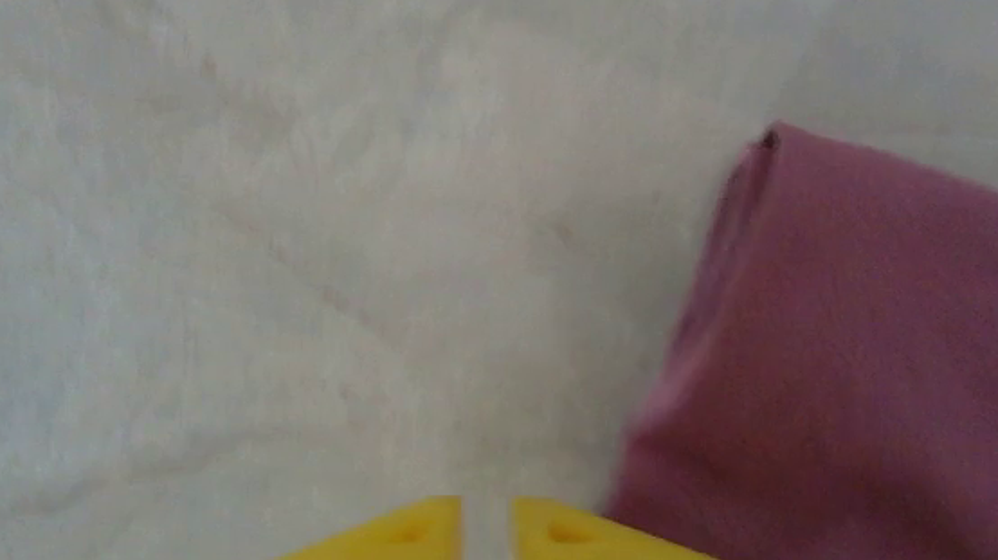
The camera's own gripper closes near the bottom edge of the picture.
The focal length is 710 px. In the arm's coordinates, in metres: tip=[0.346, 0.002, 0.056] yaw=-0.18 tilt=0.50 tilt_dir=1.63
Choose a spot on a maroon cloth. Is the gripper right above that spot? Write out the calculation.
Maroon cloth: at (847, 434)
Going straight down, the gripper lands at: (510, 463)
Offset right in the image ≈ 0.057 m
Offset up in the image ≈ 0.007 m
Image right, in the arm's axes = (cos(yaw), sin(yaw)) = (cos(-0.18), sin(-0.18)) = (0.984, -0.179)
Image up, in the arm's axes = (-sin(yaw), cos(yaw)) = (0.179, 0.984)
Move = offset right × image right + offset up × image up = 0.057 × (0.984, -0.179) + 0.007 × (0.179, 0.984) = (0.057, -0.003) m
New position = tip + move = (0.346, 0.002) + (0.057, -0.003) = (0.403, -0.001) m
Length of the move = √(0.057² + (-0.003)²) = 0.057 m
Lined up (within 0.02 m)? 0.057 ≥ 0.02, so no
